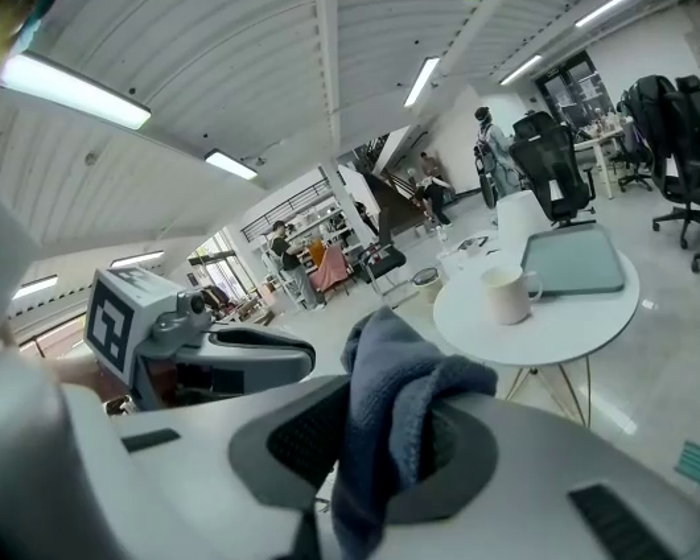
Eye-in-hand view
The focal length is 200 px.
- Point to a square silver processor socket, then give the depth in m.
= not in frame
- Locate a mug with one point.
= column 507, row 293
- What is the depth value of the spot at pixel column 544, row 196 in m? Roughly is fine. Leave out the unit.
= 1.1
